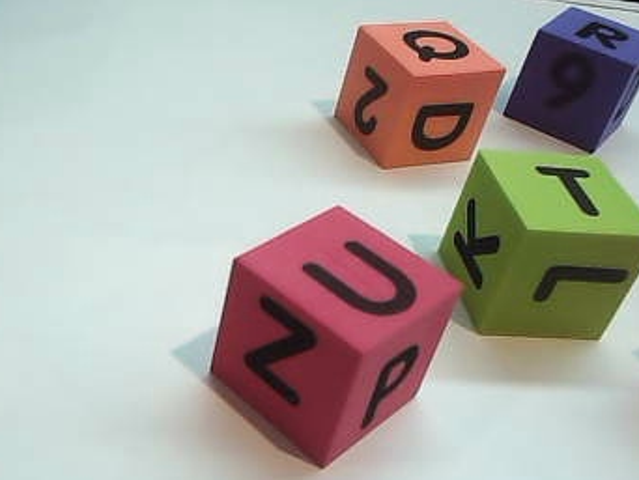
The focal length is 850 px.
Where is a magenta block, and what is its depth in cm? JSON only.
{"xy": [335, 320], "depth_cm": 23.5}
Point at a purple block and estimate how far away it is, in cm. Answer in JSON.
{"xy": [587, 60], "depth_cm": 42.1}
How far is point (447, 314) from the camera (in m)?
0.259
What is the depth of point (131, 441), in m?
0.255
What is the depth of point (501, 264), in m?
0.301
